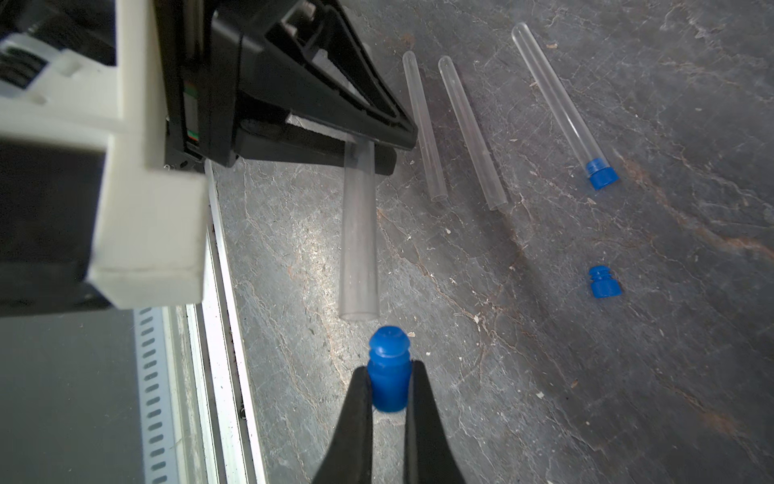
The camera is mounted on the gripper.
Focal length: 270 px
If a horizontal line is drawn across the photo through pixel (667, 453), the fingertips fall above it.
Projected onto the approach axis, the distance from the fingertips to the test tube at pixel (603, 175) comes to 5.6 inches.
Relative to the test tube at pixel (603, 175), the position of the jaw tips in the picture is lower.
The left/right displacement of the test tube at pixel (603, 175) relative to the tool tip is 6.6 inches to the right.
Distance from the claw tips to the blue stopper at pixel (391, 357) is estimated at 0.6 inches.
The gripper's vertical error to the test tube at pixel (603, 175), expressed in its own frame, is 1.3 inches up.
